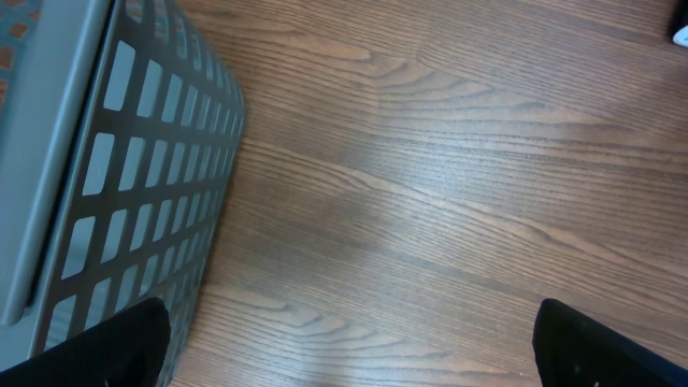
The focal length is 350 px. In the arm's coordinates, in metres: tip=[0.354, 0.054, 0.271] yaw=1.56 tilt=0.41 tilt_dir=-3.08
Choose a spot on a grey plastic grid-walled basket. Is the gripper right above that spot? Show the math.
Grey plastic grid-walled basket: at (125, 242)
Spot straight below the gripper: (352, 214)
Gap right in the picture ≈ -0.116 m
Gap up in the picture ≈ 0.004 m
Picture right, in the arm's axes = (cos(yaw), sin(yaw)) = (cos(1.56), sin(1.56)) = (0.011, 1.000)
Picture up, in the arm's axes = (-sin(yaw), cos(yaw)) = (-1.000, 0.011)
Move = gap right × picture right + gap up × picture up = -0.116 × (0.011, 1.000) + 0.004 × (-1.000, 0.011) = (-0.005, -0.116) m
Goal = tip + move = (0.354, 0.054) + (-0.005, -0.116) = (0.349, -0.062) m
Distance to move = √((-0.005)² + (-0.116)²) = 0.116 m
Lined up (within 0.02 m)? 0.116 ≥ 0.02, so no
